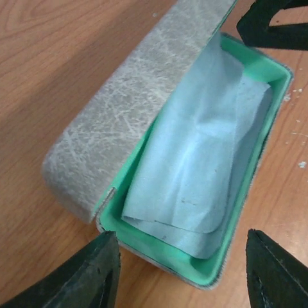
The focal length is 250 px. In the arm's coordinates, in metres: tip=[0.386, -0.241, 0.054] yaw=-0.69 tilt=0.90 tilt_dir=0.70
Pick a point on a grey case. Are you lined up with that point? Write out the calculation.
Grey case: at (162, 259)
Going straight down, the gripper lands at: (168, 253)
Error right in the image ≈ -0.002 m
Error up in the image ≈ -0.003 m
Image right, in the arm's axes = (cos(yaw), sin(yaw)) = (cos(-0.69), sin(-0.69)) = (0.771, -0.637)
Image up, in the arm's axes = (-sin(yaw), cos(yaw)) = (0.637, 0.771)
Move = error right × image right + error up × image up = -0.002 × (0.771, -0.637) + (-0.003) × (0.637, 0.771) = (-0.003, -0.001) m
Goal = tip + move = (0.386, -0.241) + (-0.003, -0.001) = (0.383, -0.242) m
Length of the move = √((-0.003)² + (-0.001)²) = 0.003 m
Lined up (within 0.02 m)? 0.003 < 0.02, so yes
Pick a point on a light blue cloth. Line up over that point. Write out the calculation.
Light blue cloth: at (194, 167)
Going straight down, the gripper lands at: (168, 253)
Error right in the image ≈ 0.016 m
Error up in the image ≈ 0.048 m
Image right, in the arm's axes = (cos(yaw), sin(yaw)) = (cos(-0.69), sin(-0.69)) = (0.771, -0.637)
Image up, in the arm's axes = (-sin(yaw), cos(yaw)) = (0.637, 0.771)
Move = error right × image right + error up × image up = 0.016 × (0.771, -0.637) + 0.048 × (0.637, 0.771) = (0.043, 0.027) m
Goal = tip + move = (0.386, -0.241) + (0.043, 0.027) = (0.429, -0.214) m
Length of the move = √(0.043² + 0.027²) = 0.051 m
Lined up to begin with (within 0.02 m)? 0.051 ≥ 0.02, so no
